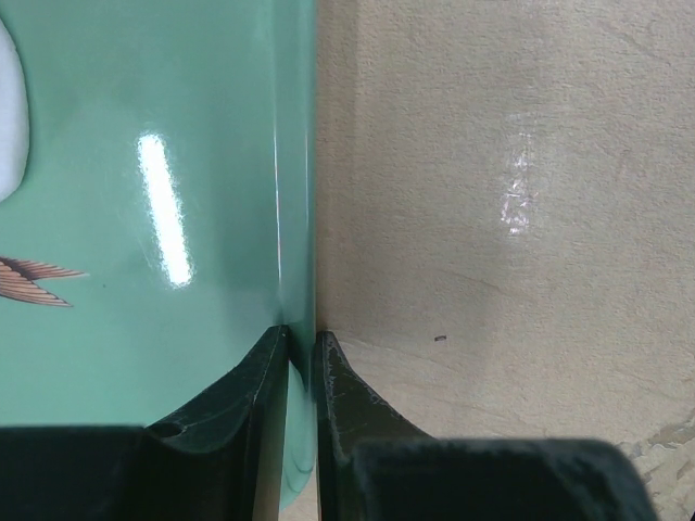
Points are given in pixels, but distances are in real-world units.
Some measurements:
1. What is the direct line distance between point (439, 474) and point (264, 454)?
5.3cm.
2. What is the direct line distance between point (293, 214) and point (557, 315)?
8.8cm.
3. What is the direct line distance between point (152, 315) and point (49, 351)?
4.2cm.
